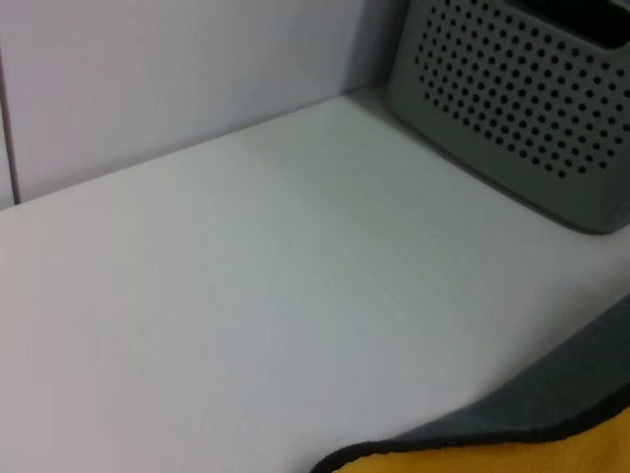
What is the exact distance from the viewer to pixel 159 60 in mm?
367

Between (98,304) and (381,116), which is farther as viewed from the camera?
(381,116)

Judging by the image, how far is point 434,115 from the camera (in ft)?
1.601

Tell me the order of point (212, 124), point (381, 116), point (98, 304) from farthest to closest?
1. point (381, 116)
2. point (212, 124)
3. point (98, 304)

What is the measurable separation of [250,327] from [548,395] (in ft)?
0.546

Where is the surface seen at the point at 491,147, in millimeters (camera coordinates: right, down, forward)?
(140, -71, 464)

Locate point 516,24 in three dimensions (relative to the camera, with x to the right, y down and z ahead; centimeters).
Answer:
(14.0, -14.6, 40.9)

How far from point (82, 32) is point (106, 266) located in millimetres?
126

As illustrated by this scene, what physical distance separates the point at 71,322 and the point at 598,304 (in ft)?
1.073

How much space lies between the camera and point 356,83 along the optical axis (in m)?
0.540

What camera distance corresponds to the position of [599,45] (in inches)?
14.95

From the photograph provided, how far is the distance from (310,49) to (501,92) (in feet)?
0.478

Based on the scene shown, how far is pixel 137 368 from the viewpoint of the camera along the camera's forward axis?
11.50 inches

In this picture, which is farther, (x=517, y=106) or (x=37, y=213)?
(x=517, y=106)

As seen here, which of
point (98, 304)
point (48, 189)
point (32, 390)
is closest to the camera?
point (32, 390)

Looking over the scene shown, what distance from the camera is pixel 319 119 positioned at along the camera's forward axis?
0.498 meters

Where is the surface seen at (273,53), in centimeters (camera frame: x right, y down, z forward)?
(-2.6, -13.5, 43.5)

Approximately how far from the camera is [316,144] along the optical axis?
18.50 inches

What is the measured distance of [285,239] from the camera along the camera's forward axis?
15.05 inches

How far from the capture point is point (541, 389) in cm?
33.2

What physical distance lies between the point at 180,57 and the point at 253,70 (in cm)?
6.8

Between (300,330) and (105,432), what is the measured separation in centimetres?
11.2

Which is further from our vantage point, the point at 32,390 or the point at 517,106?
the point at 517,106
